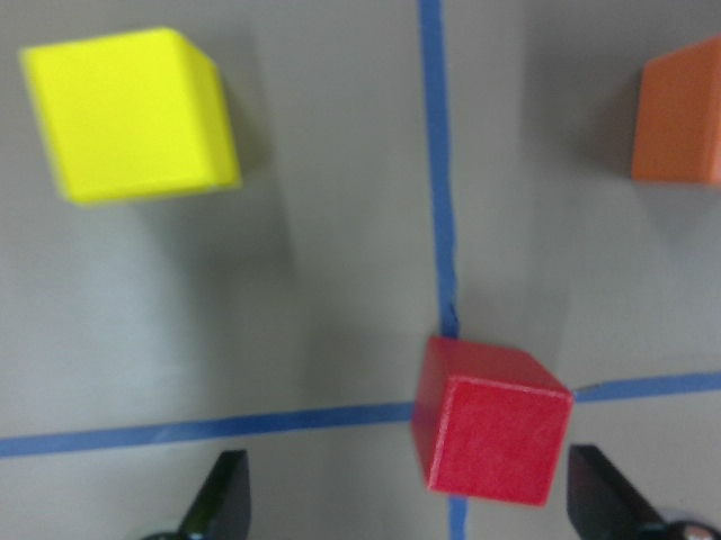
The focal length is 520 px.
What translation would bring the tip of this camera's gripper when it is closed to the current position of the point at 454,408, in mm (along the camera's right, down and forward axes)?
(24, -2, 49)

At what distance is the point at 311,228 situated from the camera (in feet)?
0.804

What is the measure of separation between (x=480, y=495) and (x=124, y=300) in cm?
18.4

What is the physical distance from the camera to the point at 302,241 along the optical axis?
24.6 centimetres

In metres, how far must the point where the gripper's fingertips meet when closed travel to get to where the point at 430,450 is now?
0.063

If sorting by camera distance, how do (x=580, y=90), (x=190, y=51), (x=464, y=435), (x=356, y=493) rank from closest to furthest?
(x=190, y=51)
(x=464, y=435)
(x=580, y=90)
(x=356, y=493)

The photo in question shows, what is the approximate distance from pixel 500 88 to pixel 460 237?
70 mm

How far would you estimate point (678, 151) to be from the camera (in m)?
0.216

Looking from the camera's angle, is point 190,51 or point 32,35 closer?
point 190,51

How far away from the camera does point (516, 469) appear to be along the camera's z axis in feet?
0.704

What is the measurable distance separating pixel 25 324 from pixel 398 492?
20.5 cm

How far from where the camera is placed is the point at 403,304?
0.837 feet

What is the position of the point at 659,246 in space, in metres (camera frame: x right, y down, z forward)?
(0.144, -0.011, 0.255)

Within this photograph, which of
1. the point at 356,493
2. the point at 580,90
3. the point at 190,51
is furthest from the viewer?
the point at 356,493

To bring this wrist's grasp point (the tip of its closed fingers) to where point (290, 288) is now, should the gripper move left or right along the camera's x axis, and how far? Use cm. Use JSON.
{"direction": "left", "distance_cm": 4.8}

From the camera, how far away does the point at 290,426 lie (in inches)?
10.44

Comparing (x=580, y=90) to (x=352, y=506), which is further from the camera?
(x=352, y=506)

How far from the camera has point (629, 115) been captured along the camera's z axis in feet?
0.792

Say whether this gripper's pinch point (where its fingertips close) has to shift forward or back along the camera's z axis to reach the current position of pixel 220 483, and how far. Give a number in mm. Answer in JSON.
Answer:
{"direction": "back", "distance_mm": 35}

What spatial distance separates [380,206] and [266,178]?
54 mm

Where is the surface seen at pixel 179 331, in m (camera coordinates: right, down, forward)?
(-0.090, 0.030, 0.254)

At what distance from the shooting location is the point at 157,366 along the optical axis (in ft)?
0.843

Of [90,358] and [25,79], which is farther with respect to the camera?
[90,358]

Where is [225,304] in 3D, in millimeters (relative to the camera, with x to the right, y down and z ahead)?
(-67, 17, 252)

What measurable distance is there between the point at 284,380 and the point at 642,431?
189 millimetres

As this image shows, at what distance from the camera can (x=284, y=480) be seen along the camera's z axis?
0.272 meters

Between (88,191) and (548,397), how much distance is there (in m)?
0.190
